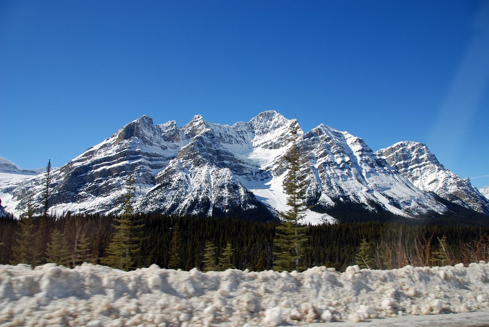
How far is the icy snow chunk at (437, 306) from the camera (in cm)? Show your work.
Endpoints: (437, 298), (437, 313)
Actual size: about 22.4 cm
Apparent size = 313 - 298 = 15 px
Focal length: about 290 px
Depth = focal length * actual size / apparent size = 290 * 22.4 / 15 = 433.1 cm
